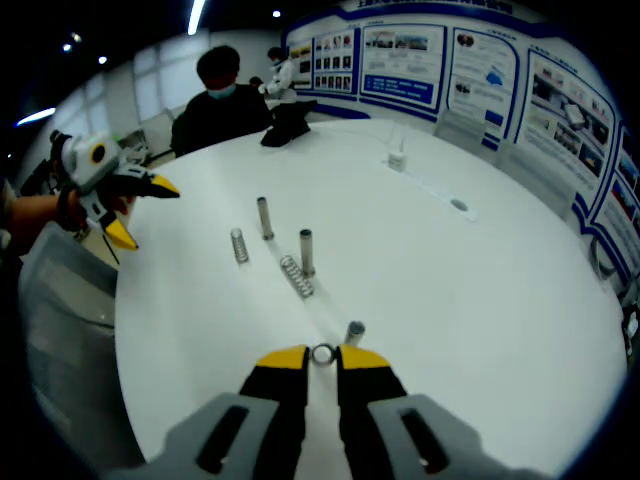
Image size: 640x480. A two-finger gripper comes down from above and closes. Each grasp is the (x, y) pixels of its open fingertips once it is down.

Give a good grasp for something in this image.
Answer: [[287, 241], [315, 277]]

